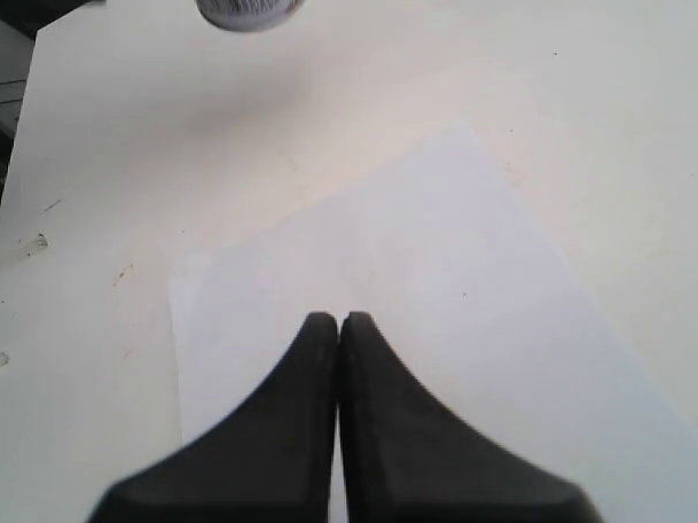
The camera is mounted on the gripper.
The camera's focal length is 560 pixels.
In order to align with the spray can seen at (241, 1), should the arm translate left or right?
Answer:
left
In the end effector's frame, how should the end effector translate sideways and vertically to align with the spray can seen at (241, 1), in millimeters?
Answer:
51 mm left / 80 mm up
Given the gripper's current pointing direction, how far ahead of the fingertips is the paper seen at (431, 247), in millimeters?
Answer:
191 mm
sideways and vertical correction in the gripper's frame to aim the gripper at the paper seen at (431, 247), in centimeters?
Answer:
5.7 cm right / 4.9 cm down
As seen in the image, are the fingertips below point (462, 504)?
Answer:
no
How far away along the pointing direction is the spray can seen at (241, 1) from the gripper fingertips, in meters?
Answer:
0.256 m
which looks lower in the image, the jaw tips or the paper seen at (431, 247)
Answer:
the jaw tips
